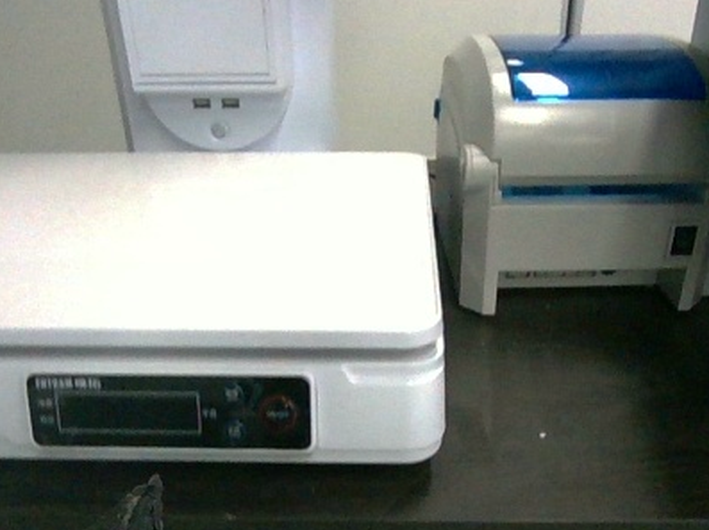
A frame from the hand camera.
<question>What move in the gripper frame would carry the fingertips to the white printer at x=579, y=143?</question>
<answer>10.9cm right; 4.9cm down; 38.1cm forward.</answer>
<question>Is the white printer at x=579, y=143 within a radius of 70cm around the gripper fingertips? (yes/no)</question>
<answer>Yes.</answer>
